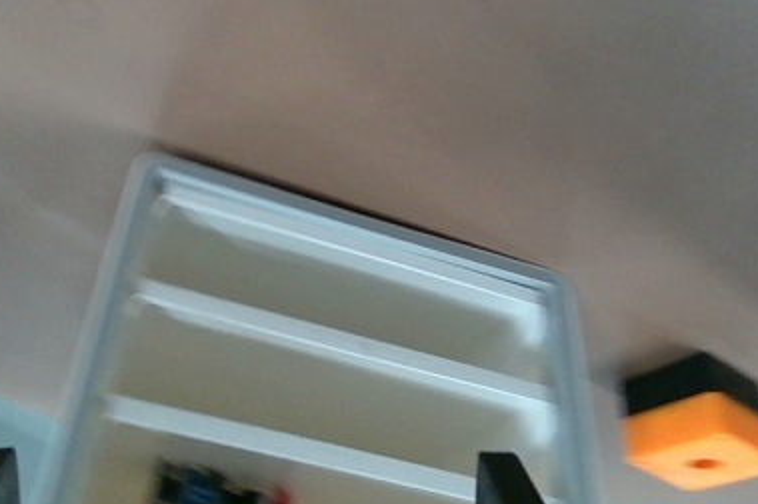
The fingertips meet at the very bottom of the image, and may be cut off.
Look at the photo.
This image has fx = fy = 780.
Query: The drawer at (331, 283) — left of the gripper or not? Write 1 for yes and 0 for no.
Result: 0
Query: how much further forward from the fingertips to the drawer at (331, 283)
Give it in centimeters. Round it.
Result: ~34 centimetres
